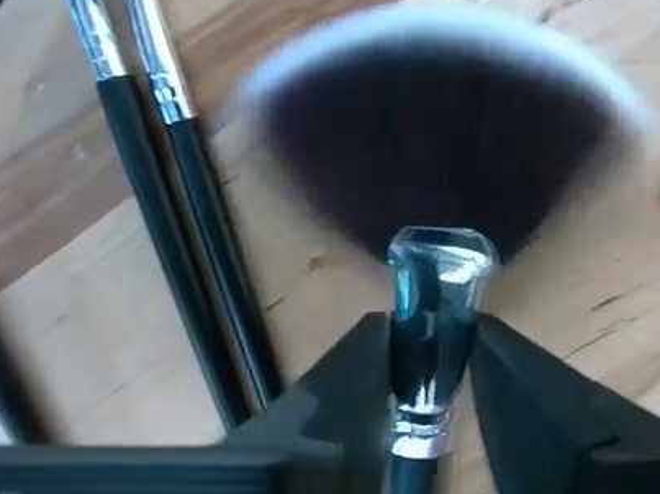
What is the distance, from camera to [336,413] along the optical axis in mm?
65

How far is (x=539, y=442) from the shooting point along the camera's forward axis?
0.225 feet

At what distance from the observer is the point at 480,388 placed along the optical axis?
9.3 centimetres

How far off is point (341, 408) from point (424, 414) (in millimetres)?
47

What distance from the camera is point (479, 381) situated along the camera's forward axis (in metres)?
0.094

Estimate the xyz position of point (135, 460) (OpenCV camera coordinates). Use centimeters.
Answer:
(-1.3, 1.4, 3.6)

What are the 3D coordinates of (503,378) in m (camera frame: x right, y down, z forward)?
(0.028, 0.021, 0.081)

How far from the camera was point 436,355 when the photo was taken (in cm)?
10.4

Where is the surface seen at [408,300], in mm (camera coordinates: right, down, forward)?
(16, 11, 104)

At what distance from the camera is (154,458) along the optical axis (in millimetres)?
36

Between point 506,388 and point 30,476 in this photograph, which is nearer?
point 30,476

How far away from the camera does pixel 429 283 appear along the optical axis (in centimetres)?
10.3

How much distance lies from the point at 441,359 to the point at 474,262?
21 millimetres

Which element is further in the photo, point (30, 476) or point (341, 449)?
point (341, 449)

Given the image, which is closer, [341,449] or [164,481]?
[164,481]

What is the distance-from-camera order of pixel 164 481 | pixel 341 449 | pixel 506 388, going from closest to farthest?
pixel 164 481 → pixel 341 449 → pixel 506 388

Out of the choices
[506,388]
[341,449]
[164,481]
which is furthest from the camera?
[506,388]

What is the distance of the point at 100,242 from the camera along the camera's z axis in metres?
0.132

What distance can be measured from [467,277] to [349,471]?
5.2cm

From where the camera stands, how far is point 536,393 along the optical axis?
7.0 cm

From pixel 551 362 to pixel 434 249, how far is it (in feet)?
0.106
